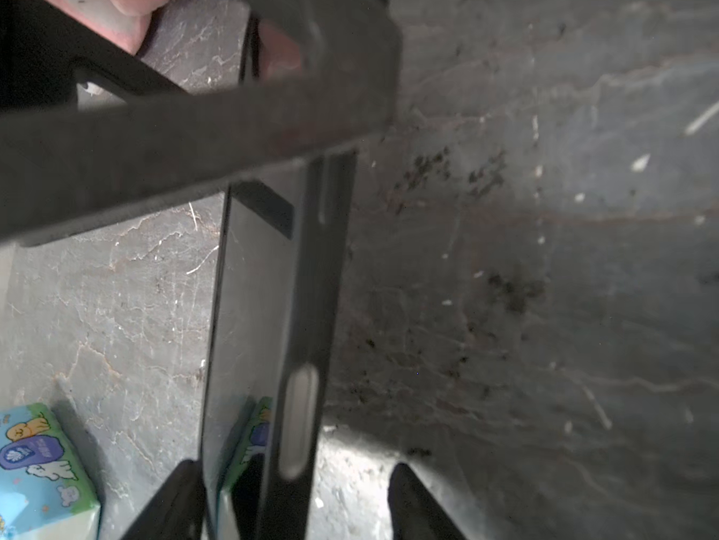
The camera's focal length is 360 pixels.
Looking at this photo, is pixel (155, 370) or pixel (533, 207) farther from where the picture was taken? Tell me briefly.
Pixel (155, 370) is further away.
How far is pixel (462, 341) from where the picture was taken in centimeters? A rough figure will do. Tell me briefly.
I'd estimate 11 cm.
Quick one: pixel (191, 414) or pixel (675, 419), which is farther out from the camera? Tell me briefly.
Looks like pixel (191, 414).
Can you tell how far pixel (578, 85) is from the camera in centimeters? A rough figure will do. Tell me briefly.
It's about 10 cm away.
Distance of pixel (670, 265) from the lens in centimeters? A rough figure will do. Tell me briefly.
Estimated at 9 cm.
